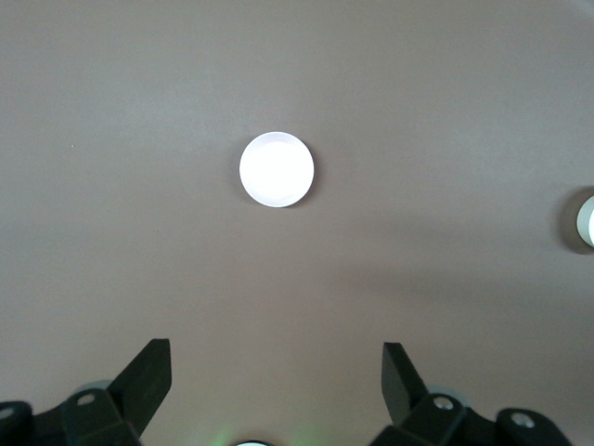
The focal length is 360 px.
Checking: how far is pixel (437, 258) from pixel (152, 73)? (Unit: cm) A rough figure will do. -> My estimate is 58 centimeters.
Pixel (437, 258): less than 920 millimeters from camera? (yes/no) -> Yes
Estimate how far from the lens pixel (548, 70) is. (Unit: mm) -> 581 millimeters or so.
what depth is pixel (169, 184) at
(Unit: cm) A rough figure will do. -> Pixel (169, 184) sits about 63 centimeters away.
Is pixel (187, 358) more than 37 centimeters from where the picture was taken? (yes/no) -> Yes
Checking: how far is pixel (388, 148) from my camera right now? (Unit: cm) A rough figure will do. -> About 61 centimeters.
